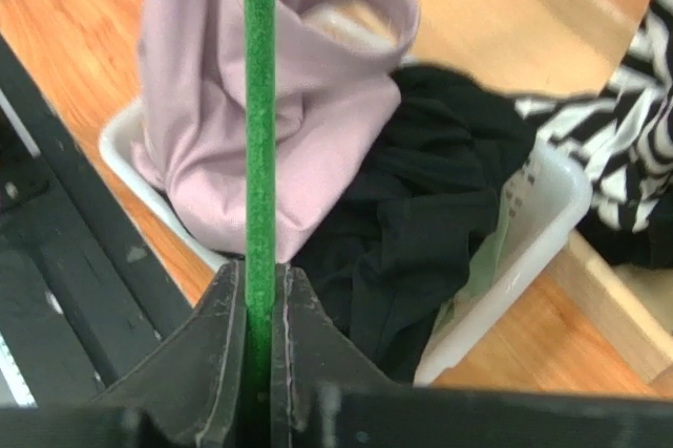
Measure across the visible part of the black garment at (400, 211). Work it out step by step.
Physical size ≈ 9.5 cm
Edges: (350, 185), (475, 252)
Size in pixels = √((475 − 350)² + (252 − 185)²) = 142 px
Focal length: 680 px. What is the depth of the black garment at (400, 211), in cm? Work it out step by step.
Distance = focal length × physical size ÷ size in pixels = 680 × 9.5 ÷ 142 = 45.5 cm
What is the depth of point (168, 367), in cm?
8.6
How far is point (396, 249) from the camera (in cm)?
41.9
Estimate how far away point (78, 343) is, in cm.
59.2
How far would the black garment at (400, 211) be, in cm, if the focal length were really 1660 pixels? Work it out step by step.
Distance = focal length × physical size ÷ size in pixels = 1660 × 9.5 ÷ 142 = 111.1 cm
